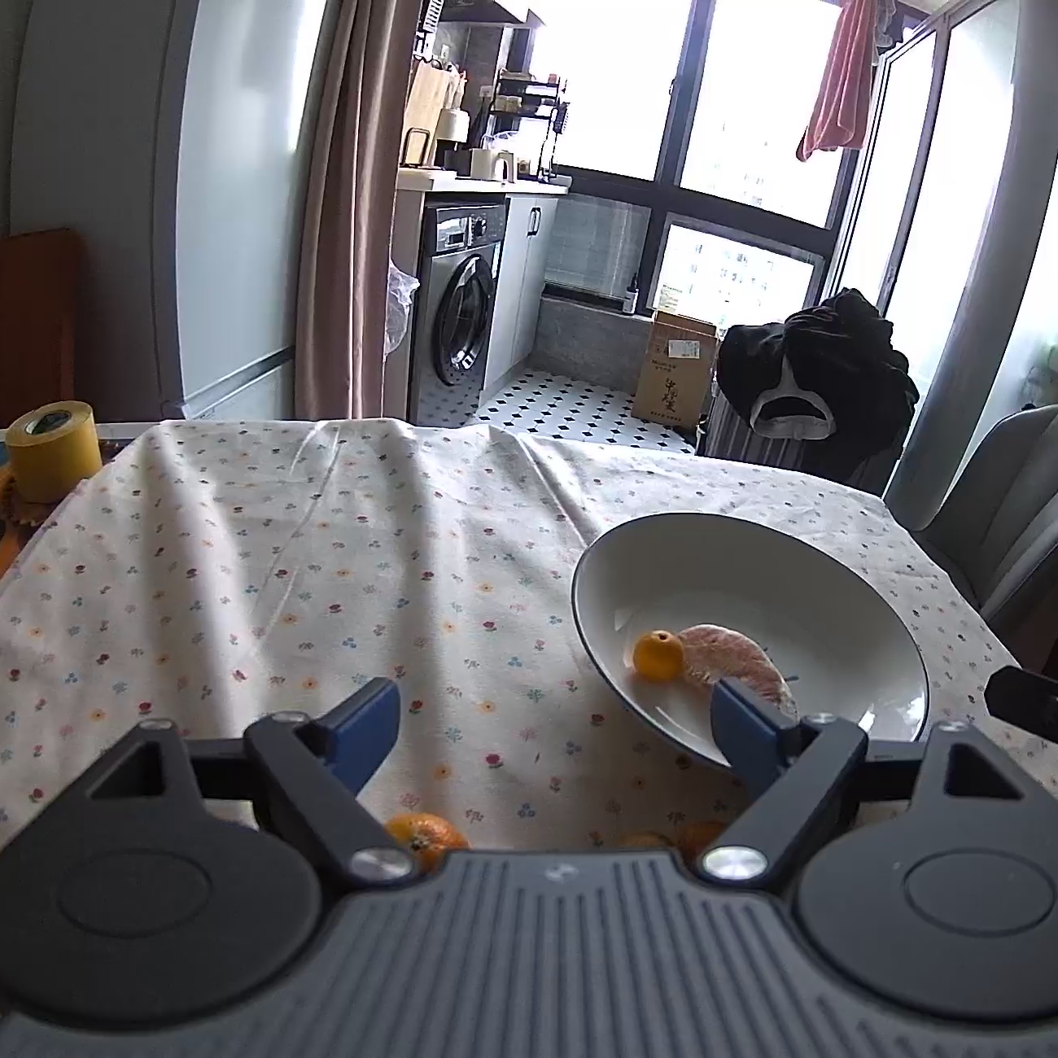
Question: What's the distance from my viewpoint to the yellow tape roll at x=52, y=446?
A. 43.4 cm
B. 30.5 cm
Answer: B

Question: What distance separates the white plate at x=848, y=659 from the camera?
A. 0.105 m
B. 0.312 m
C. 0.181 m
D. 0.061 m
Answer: B

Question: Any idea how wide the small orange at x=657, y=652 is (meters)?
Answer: 0.024 m

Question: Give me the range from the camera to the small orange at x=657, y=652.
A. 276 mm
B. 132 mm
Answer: A

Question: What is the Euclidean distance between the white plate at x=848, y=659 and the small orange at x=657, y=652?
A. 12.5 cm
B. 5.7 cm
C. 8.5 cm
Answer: A

